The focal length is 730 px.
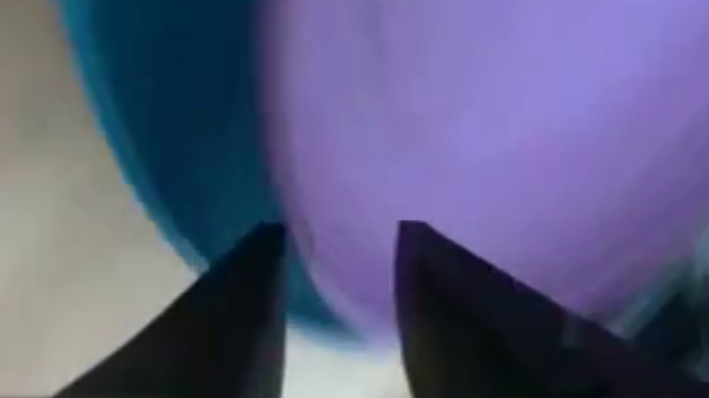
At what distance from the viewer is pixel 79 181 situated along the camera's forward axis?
0.411 feet

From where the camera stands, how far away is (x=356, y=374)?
9.08 inches

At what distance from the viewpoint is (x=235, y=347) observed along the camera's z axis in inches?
2.66

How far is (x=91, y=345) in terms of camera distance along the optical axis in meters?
0.15

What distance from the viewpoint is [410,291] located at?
3.87 inches

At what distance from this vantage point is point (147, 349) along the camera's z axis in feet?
0.22

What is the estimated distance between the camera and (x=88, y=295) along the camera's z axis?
0.14m

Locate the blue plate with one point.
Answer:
[151,10]

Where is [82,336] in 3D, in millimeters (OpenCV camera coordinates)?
(-58, 29, 151)

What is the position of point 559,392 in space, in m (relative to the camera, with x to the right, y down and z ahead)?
(0.016, 0.016, 0.063)

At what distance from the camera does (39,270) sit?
0.13 m

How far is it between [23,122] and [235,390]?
7.2 centimetres
